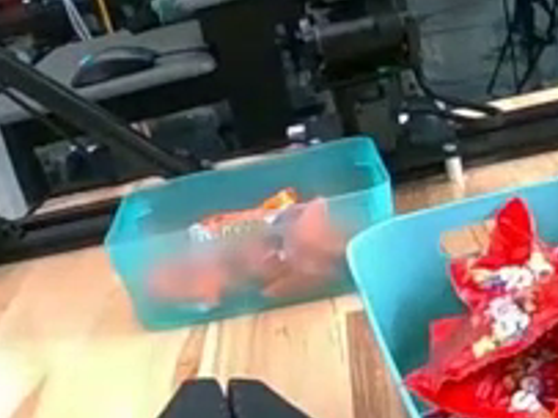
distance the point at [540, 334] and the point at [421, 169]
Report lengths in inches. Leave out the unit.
16.3

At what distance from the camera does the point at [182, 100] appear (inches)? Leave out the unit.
47.2

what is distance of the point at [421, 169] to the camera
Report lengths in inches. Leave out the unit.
29.7

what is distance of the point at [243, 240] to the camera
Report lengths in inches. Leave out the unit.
22.9

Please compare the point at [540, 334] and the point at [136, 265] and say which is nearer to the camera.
point at [540, 334]

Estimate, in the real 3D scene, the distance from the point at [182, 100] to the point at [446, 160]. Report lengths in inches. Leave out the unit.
21.0

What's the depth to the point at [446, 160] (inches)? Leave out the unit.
29.4

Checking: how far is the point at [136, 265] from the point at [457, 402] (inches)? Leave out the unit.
11.1

